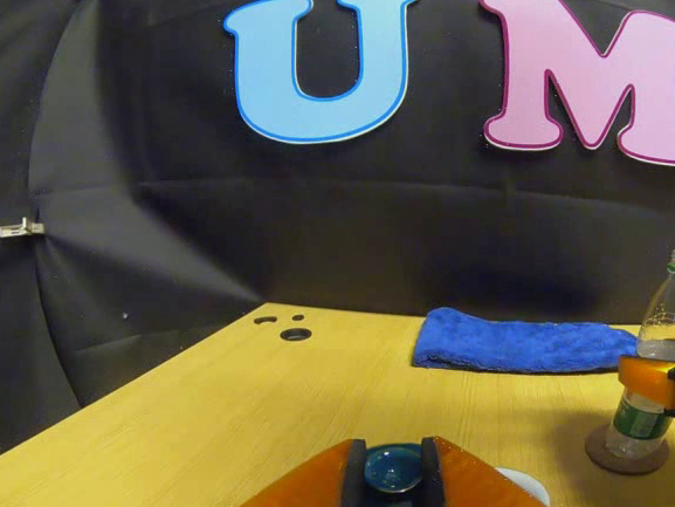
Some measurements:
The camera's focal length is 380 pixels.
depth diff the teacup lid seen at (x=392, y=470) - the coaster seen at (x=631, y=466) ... -3.9 inches
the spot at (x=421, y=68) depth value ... 18.7 inches
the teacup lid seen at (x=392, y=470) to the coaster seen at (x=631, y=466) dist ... 12.0 inches
